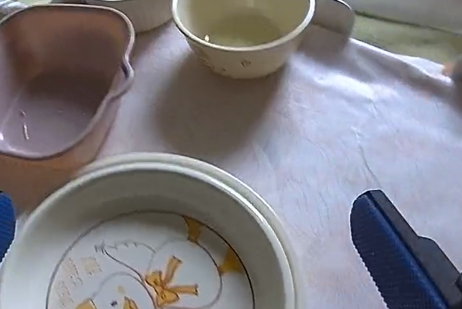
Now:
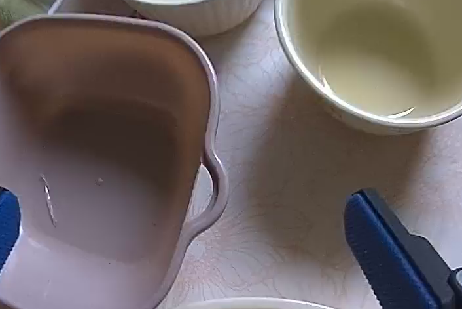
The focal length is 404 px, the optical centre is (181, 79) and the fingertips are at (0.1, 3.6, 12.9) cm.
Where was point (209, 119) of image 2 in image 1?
[127, 46]
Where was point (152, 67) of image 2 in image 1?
[99, 38]
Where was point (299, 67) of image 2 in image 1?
[187, 34]
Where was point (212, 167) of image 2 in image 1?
[125, 70]
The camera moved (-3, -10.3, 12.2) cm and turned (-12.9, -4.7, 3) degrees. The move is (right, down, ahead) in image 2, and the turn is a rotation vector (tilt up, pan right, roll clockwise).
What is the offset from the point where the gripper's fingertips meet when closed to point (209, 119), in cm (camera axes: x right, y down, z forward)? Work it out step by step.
In image 1: (127, 46)
Lens distortion: small
Corrected for the turn = (127, 46) rotated by (12.9, 4.7, -3) degrees = (155, -46)
Disparity in y = -46 − 119 = -165 px
Pixels from centre = -46 − 79 = -125 px
Depth = (focal length × move down − pixels from centre × move ahead) ÷ disparity = (404 × (-10.3) − (-125) × 12.2) ÷ (-165) = (-4161.2 − (-1525)) ÷ (-165) = -2636.2 ÷ (-165) = 16.0 cm
Right of the camera = (x − centre x) × depth ÷ focal length = (209 − 181) × 16.0 ÷ 404 = 1.1 cm
Down from the camera = (y − centre y) × depth ÷ focal length = (119 − 79) × 16.0 ÷ 404 = 1.6 cm
Offset = (right, down, depth) − fingertips = (1.1, 1.6, 16.0) − (0.1, 3.6, 12.9) = (1.0, -2.0, 3.1) cm
Between the fingers? no
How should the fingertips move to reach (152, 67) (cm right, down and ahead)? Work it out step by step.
In image 1: (99, 38)
Lens distortion: small
Corrected for the turn = (99, 38) rotated by (12.9, 4.7, -3) degrees = (125, -53)
Disparity in y = -53 − 67 = -120 px
Pixels from centre = -53 − 79 = -132 px
Depth = (focal length × move down − pixels from centre × move ahead) ÷ disparity = (404 × (-10.3) − (-132) × 12.2) ÷ (-120) = (-4161.2 − (-1610.4)) ÷ (-120) = -2550.8 ÷ (-120) = 21.3 cm
Right of the camera = (x − centre x) × depth ÷ focal length = (152 − 181) × 21.3 ÷ 404 = -1.5 cm
Down from the camera = (y − centre y) × depth ÷ focal length = (67 − 79) × 21.3 ÷ 404 = -0.6 cm
Offset = (right, down, depth) − fingertips = (-1.5, -0.6, 21.3) − (0.1, 3.6, 12.9) = (-1.6, -4.2, 8.4) cm
Between the fingers? no
